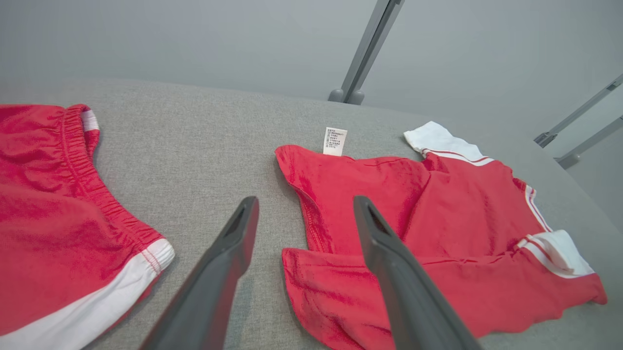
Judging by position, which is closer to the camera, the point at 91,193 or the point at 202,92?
the point at 91,193

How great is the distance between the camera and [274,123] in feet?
1.050

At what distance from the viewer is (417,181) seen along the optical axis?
0.286 metres

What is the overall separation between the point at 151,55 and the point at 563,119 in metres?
1.486

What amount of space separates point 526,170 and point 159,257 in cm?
59.2

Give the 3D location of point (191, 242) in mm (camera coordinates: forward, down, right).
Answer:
(196, 47, -99)

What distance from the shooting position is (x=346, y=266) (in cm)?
19.0

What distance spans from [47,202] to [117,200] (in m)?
0.047

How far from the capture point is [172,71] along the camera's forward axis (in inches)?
21.45

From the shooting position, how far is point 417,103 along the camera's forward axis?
779mm

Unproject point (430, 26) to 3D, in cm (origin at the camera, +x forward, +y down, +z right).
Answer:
(58.2, -39.7, 29.9)

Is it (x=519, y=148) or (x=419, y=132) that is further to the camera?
(x=519, y=148)

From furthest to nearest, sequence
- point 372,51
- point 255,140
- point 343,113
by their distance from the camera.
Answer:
point 372,51 → point 343,113 → point 255,140

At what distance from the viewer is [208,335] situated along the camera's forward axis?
6.2 centimetres

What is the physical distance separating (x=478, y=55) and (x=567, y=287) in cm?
66.9

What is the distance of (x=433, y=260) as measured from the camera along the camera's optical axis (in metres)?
0.223

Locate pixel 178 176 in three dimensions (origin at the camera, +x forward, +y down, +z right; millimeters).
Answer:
(230, -8, -128)

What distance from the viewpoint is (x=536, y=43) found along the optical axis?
25.75 inches

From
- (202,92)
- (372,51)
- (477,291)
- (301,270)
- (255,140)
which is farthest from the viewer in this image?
(372,51)

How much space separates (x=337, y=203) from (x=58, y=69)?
672 millimetres

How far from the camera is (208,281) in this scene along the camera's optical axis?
7.0 cm

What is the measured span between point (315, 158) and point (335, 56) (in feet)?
1.481
